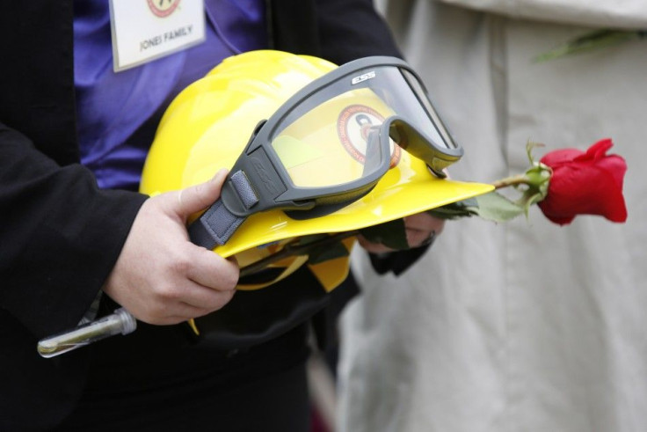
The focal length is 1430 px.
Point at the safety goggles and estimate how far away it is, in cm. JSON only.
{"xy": [331, 147], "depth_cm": 108.9}
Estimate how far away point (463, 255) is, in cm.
159.1
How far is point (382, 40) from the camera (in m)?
1.362
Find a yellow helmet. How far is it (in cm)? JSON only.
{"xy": [341, 145], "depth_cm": 109.1}
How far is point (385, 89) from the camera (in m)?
1.123
